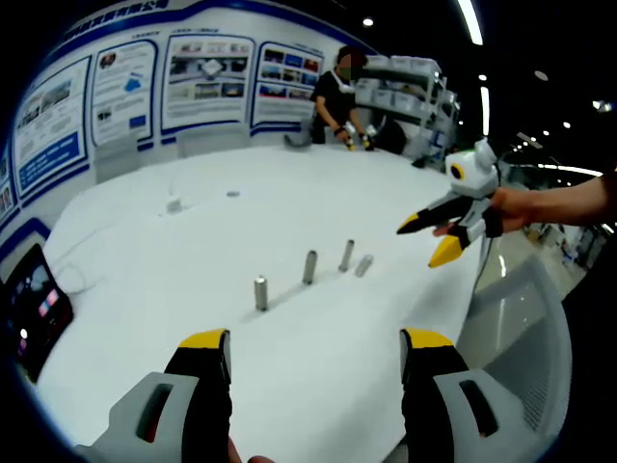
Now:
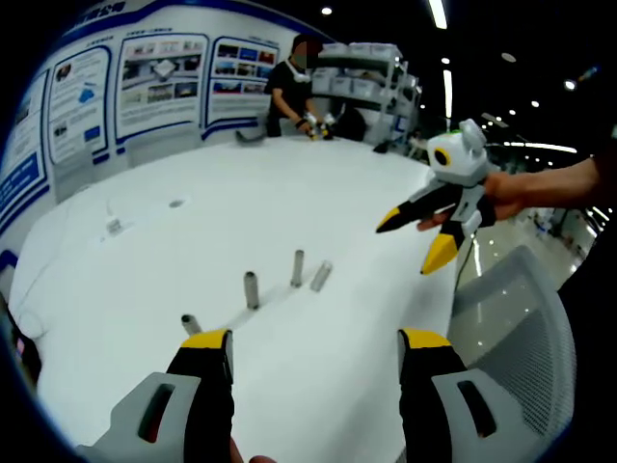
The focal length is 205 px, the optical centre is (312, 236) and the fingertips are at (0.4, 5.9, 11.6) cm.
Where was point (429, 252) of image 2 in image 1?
[437, 249]
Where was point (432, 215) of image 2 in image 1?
[447, 223]
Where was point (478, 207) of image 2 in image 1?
[483, 216]
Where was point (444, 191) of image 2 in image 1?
[459, 202]
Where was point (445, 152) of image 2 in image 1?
[460, 168]
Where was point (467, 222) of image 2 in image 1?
[471, 228]
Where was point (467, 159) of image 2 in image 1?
[477, 174]
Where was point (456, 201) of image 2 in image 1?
[467, 211]
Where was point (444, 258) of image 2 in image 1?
[450, 256]
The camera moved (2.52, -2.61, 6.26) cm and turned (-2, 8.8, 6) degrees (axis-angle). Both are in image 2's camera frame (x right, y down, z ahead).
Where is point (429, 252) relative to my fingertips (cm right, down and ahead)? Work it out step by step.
Same point in image 1: (437, 249)
Lens distortion: too large to triangulate
Depth ≈ 18.4 cm
Right of the camera ≈ 11.9 cm
Down from the camera ≈ 1.6 cm
Offset = (right, down, depth) − fingertips = (11.9, 1.6, 18.4) − (0.4, 5.9, 11.6) = (11.5, -4.3, 6.8) cm
Between the fingers? no
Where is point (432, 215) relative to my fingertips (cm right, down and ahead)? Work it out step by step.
Same point in image 1: (447, 223)
Lens distortion: too large to triangulate
Depth ≈ 26.6 cm
Right of the camera ≈ 17.8 cm
Down from the camera ≈ -3.1 cm
Offset = (right, down, depth) − fingertips = (17.8, -3.1, 26.6) − (0.4, 5.9, 11.6) = (17.4, -9.0, 15.0) cm
Between the fingers? no
